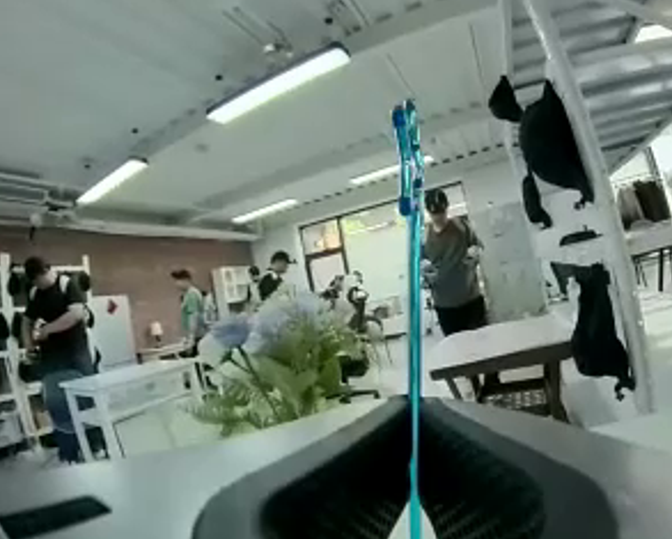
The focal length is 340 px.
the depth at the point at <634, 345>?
51.3 cm
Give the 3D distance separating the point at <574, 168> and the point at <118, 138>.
424.7 cm
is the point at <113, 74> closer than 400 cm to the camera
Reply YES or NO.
YES
